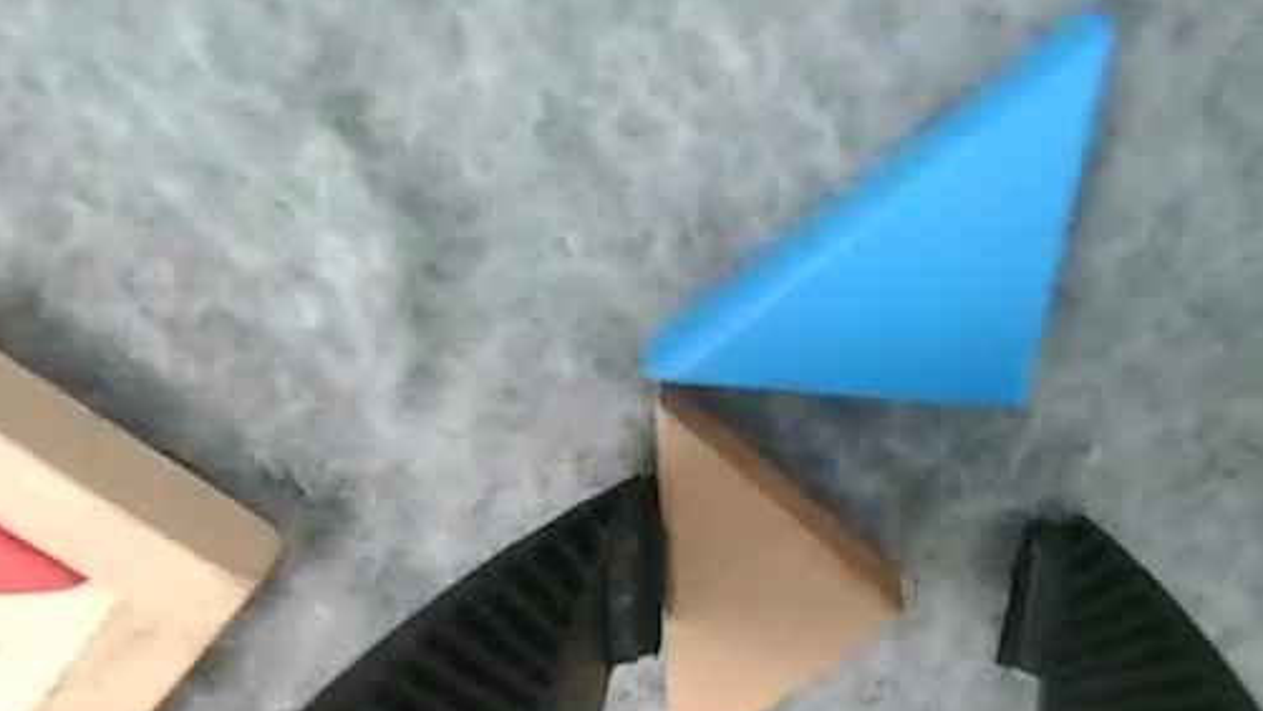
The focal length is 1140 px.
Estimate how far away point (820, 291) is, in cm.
9.8
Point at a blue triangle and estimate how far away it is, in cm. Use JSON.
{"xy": [908, 263], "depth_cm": 9.6}
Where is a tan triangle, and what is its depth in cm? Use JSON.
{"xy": [757, 601], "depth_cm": 11.4}
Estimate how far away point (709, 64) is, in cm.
9.8
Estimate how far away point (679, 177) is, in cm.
10.3
